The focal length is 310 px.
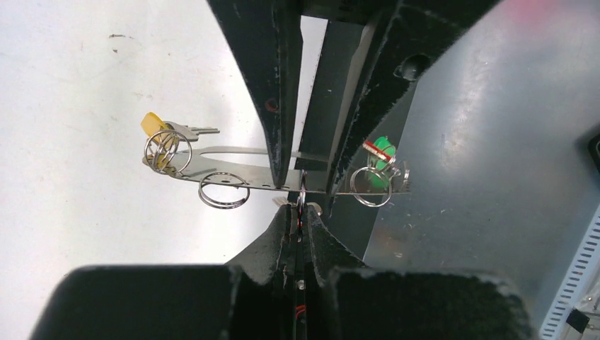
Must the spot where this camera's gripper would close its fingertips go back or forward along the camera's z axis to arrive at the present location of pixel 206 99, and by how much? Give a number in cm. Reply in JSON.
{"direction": "forward", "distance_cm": 22.1}

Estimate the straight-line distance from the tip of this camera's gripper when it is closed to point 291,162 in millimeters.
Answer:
248

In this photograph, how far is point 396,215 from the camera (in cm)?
42.8

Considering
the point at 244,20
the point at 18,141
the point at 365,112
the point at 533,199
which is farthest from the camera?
the point at 533,199

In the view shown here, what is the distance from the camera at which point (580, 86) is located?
16.03 inches

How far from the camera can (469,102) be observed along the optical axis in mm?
399

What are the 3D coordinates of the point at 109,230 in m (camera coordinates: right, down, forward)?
(-0.257, 0.076, 0.401)

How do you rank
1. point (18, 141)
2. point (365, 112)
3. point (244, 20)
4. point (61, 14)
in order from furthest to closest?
point (18, 141), point (61, 14), point (365, 112), point (244, 20)

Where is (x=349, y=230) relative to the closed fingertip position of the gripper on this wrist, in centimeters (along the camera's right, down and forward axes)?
(6.4, 6.1, 27.8)

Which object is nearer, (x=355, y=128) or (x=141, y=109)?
(x=355, y=128)

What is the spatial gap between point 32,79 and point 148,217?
20.4 cm

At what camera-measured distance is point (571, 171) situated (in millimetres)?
436

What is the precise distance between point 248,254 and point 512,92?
1.473 ft

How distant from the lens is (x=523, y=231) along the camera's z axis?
453mm

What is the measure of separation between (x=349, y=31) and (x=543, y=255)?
17.41 inches

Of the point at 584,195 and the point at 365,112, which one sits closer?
the point at 365,112

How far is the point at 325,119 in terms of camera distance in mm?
387

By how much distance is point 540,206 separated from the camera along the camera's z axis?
0.45m

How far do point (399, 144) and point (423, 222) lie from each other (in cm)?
12.0

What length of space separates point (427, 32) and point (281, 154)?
72 mm

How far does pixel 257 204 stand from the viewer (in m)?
0.41

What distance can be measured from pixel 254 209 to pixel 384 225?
0.596 feet

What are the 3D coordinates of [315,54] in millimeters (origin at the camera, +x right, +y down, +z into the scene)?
(13, -141, 366)

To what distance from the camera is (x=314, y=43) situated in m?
0.36

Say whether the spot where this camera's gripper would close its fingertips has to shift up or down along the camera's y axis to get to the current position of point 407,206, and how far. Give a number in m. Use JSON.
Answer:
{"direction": "down", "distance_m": 0.028}

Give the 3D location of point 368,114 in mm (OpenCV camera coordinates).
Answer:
(22, -20, 103)

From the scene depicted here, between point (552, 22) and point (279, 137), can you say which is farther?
point (552, 22)
